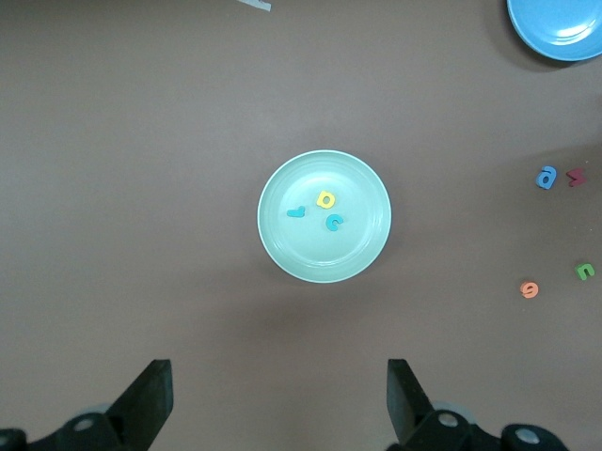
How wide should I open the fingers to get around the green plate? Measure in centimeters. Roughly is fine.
20cm

